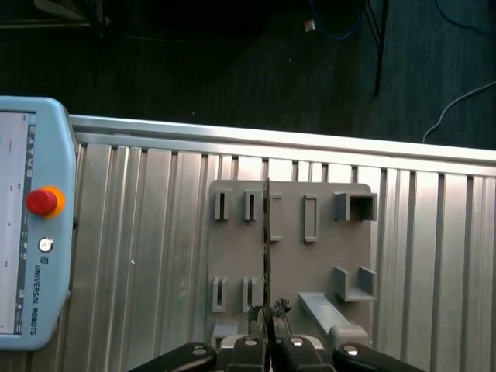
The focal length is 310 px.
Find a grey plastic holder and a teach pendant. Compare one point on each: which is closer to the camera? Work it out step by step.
Grey plastic holder: pixel (290, 256), depth ≈ 38.9 cm
Teach pendant: pixel (31, 225), depth ≈ 34.9 cm
Compare the depths: 34.9 < 38.9
Answer: teach pendant
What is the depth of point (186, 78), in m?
1.20
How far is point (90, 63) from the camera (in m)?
1.20
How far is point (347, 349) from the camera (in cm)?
10.6
